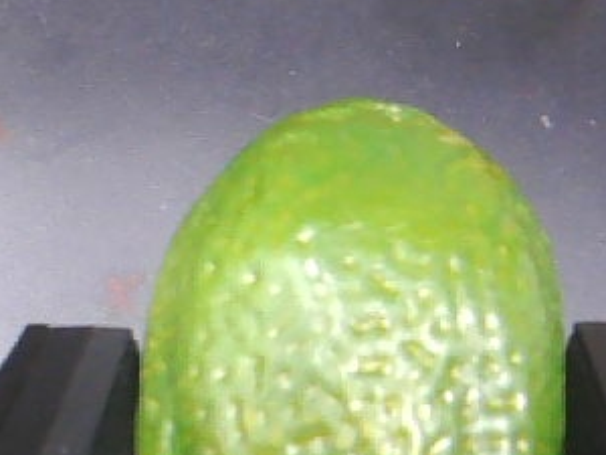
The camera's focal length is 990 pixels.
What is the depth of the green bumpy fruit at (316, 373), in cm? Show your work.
True size ≈ 4.4 cm
Opposite edges: (142, 373), (562, 373)
Size in the image = 562 − 142 = 420 px
Distance from the camera = focal length × true size ÷ size in the image = 990 × 4.4 ÷ 420 = 10.4 cm
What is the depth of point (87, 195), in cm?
37.5
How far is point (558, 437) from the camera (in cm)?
10.3
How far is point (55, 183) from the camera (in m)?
0.375
